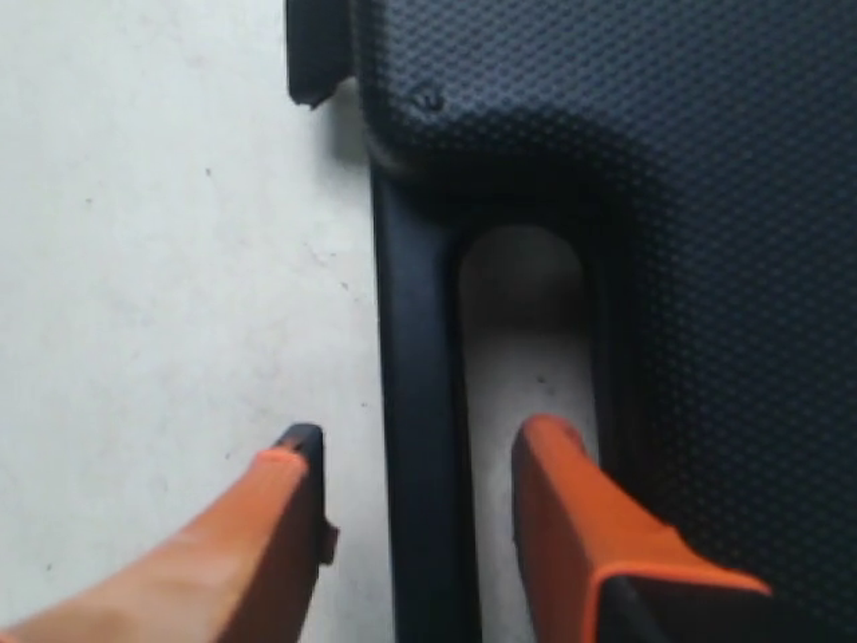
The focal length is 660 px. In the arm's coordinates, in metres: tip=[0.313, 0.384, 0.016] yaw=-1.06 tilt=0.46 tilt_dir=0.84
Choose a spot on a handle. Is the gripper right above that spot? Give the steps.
Handle: pixel (422, 336)
Spot straight below the gripper: (423, 467)
Error right in the image: about 0.002 m
Error up in the image: about 0.023 m
Image right, in the arm's axes = (cos(yaw), sin(yaw)) = (cos(-1.06), sin(-1.06)) = (0.489, -0.872)
Image up, in the arm's axes = (-sin(yaw), cos(yaw)) = (0.872, 0.489)
Move = error right * image right + error up * image up = 0.002 * (0.489, -0.872) + 0.023 * (0.872, 0.489) = (0.021, 0.010) m
Goal = tip + move = (0.313, 0.384) + (0.021, 0.010) = (0.334, 0.394) m
Distance to move = sqrt(0.021^2 + 0.010^2) = 0.023 m
Lined up (within 0.02 m)? 0.023 >= 0.02, so no
